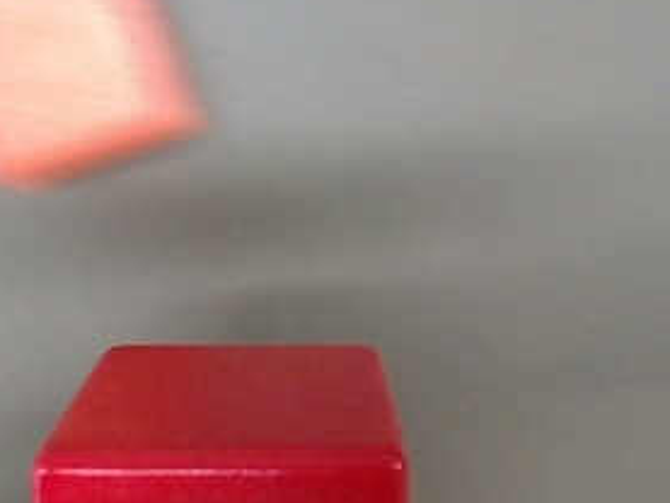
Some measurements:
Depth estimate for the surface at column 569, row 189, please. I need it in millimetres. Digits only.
306
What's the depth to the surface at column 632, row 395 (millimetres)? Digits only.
322
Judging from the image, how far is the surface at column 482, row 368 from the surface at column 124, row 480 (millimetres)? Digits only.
200
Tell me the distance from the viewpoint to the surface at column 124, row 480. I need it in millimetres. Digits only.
126
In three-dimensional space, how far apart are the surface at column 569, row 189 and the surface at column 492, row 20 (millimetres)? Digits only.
60
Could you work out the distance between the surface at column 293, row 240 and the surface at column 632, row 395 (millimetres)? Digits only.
127
